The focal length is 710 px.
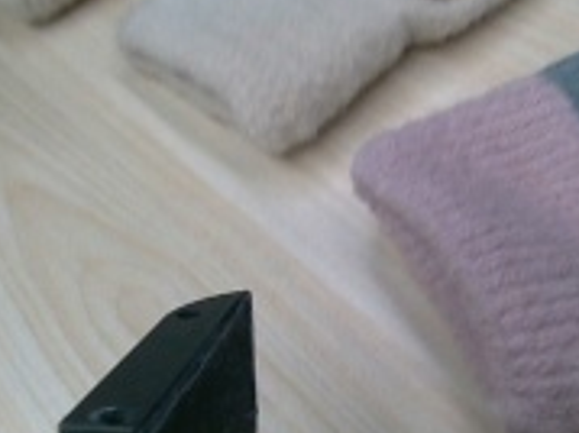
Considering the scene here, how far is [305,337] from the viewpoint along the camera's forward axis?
159mm

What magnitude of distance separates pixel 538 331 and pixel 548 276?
0.041 feet

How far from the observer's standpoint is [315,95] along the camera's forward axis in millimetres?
188

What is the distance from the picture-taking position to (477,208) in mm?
141

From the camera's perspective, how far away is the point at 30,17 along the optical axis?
0.804ft

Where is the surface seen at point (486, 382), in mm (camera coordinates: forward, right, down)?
(128, 38, 32)

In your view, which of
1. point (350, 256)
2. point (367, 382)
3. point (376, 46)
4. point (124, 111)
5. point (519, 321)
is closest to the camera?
point (519, 321)

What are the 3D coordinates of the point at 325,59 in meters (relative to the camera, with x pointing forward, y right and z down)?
(0.194, 0.010, -0.042)

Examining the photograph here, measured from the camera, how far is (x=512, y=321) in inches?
4.85

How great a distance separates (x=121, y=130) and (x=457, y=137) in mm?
102

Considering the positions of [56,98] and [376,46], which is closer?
[376,46]

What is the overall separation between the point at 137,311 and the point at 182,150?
0.164 ft

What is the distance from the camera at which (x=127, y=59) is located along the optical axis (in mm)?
230

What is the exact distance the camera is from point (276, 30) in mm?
201

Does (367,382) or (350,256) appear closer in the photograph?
(367,382)

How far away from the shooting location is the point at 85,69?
0.232 m

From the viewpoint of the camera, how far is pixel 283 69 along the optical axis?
0.632 ft

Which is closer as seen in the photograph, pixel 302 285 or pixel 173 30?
pixel 302 285

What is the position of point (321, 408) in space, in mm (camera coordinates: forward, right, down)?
(149, 7, 41)

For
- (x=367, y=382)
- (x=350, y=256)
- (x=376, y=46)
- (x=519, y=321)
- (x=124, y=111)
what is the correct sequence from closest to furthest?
(x=519, y=321) → (x=367, y=382) → (x=350, y=256) → (x=376, y=46) → (x=124, y=111)

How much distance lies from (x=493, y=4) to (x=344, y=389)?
0.402ft

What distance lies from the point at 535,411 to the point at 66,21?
19.9 centimetres

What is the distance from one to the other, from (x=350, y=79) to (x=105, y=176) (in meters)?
0.072
